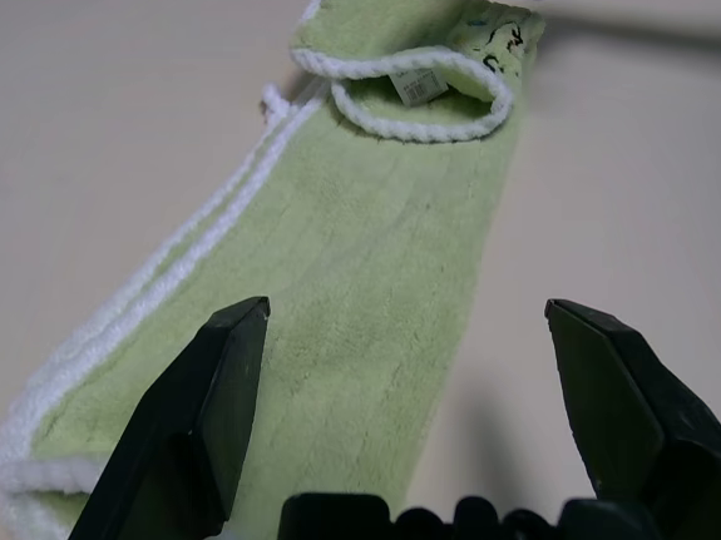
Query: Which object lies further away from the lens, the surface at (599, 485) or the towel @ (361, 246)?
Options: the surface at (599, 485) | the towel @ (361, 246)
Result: the towel @ (361, 246)
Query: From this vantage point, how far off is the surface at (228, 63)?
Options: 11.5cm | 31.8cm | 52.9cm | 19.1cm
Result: 31.8cm
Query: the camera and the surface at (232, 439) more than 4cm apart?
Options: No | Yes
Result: Yes
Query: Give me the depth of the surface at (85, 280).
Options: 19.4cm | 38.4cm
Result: 19.4cm
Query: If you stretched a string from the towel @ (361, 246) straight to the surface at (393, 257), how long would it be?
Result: 1.4cm
